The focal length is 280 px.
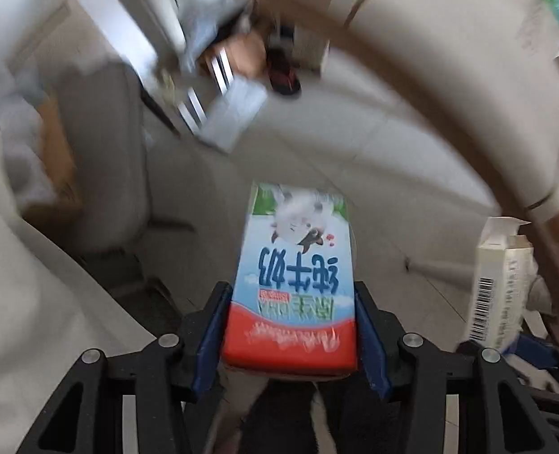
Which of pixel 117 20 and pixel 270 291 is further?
pixel 117 20

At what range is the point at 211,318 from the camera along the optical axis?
9.4 centimetres

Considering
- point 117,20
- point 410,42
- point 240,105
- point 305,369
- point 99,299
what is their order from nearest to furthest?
point 305,369 → point 410,42 → point 99,299 → point 117,20 → point 240,105

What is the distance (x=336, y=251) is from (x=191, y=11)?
36.62 inches

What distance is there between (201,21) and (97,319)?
0.845 metres

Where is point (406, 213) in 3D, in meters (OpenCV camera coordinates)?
(0.432, -0.045, 0.866)

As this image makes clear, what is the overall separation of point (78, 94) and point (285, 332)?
633 millimetres

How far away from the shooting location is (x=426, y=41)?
6.03 inches

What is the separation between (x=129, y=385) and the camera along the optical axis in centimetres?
6.8

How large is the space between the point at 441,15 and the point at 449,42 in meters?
0.035

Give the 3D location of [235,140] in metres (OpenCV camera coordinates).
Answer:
(-0.146, -0.278, 0.859)

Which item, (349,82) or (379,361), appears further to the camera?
(349,82)

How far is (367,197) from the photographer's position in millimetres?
866

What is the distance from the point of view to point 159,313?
740 millimetres

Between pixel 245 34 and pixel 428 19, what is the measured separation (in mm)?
710

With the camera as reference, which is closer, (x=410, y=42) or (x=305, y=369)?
(x=305, y=369)

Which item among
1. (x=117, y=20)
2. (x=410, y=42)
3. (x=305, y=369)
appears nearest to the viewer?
(x=305, y=369)

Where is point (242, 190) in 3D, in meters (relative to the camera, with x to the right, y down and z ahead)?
(-0.118, -0.114, 0.859)

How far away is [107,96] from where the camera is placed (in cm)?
42.9

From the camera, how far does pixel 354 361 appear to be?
0.299ft

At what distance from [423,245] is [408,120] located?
18.03 inches

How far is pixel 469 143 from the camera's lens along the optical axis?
172 millimetres

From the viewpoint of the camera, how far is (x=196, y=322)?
0.092 metres
